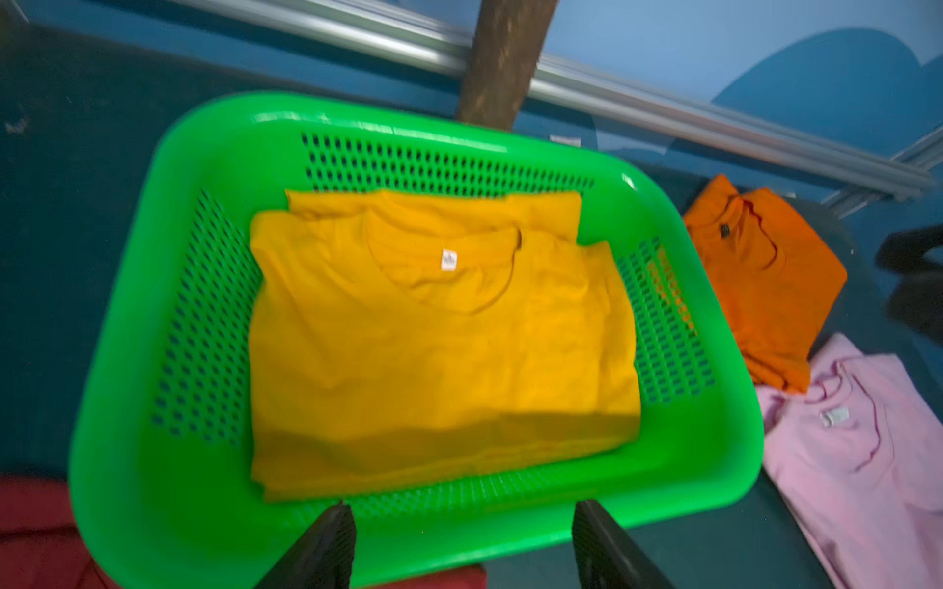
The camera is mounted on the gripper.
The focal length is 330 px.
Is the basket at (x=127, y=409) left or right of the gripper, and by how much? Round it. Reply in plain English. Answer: Estimate: 14 centimetres left.
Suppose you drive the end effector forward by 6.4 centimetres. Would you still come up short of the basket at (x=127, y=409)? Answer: nope
